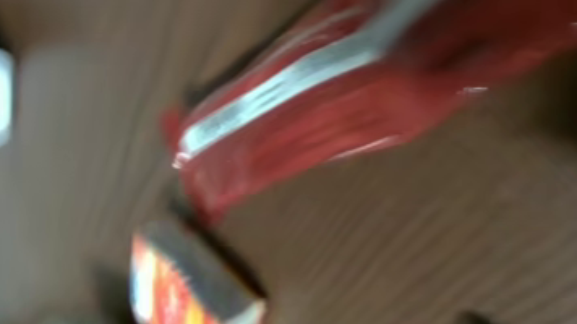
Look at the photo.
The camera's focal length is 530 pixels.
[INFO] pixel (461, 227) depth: 15.5 centimeters
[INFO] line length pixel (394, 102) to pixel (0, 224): 54.1 centimeters
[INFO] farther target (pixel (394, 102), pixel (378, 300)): pixel (378, 300)
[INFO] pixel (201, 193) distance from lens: 24.3 centimeters
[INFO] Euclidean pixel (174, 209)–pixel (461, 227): 16.4 centimeters
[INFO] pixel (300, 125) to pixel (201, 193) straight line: 8.8 centimeters
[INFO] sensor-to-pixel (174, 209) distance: 27.5 centimeters
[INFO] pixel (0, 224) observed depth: 55.8 centimeters
